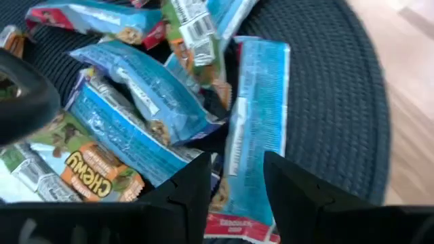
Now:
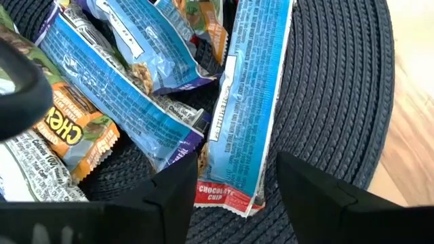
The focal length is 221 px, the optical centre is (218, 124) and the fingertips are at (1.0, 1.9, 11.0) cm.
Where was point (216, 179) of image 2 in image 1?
[236, 212]
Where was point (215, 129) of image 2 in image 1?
[234, 164]
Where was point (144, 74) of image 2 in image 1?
[161, 129]
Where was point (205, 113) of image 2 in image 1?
[218, 156]
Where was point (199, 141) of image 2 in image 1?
[215, 183]
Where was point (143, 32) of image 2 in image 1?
[157, 93]
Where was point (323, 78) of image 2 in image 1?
[322, 111]
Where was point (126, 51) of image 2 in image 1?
[144, 110]
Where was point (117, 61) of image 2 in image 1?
[137, 117]
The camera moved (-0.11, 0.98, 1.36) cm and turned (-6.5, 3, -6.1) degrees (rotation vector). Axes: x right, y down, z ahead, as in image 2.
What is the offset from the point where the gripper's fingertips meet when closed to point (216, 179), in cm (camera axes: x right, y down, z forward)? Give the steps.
Match in image 1: (236, 212)
Lens distortion: small
Corrected for the turn = (236, 212) rotated by (6.5, -3, 6.1) degrees = (216, 185)
Shift in y = 185 - 179 = 6 px, too small to triangulate
Depth by eye: about 11.0 cm
Right of the camera = (x - centre x) * depth / focal length = (216 - 218) * 11.0 / 221 = -0.1 cm
Down from the camera = (y - centre y) * depth / focal length = (179 - 124) * 11.0 / 221 = 2.7 cm
From the fingertips = (right, down, depth) - fingertips = (-0.1, 2.7, 11.0) - (1.0, 1.9, 11.0) = (-1.1, 0.8, 0.0) cm
Would the fingertips close on that exact spot? yes
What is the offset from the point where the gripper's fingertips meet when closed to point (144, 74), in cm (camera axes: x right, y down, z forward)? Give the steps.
Match in image 1: (161, 129)
Lens distortion: small
Corrected for the turn = (161, 129) rotated by (6.5, -3, 6.1) degrees = (149, 97)
Shift in y = 97 - 74 = 23 px
Pixels from centre = 97 - 124 = -27 px
Depth = (focal length * move down - pixels from centre * move ahead) / shift = (221 * 0.98 - (-27) * 1.36) / 23 = (216.58 - (-36.72)) / 23 = 253.3 / 23 = 11.0 cm
Right of the camera = (x - centre x) * depth / focal length = (144 - 218) * 11.0 / 221 = -3.7 cm
Down from the camera = (y - centre y) * depth / focal length = (74 - 124) * 11.0 / 221 = -2.5 cm
From the fingertips = (right, down, depth) - fingertips = (-3.7, -2.5, 11.0) - (1.0, 1.9, 11.0) = (-4.7, -4.4, 0.0) cm
Would the fingertips close on that exact spot? no
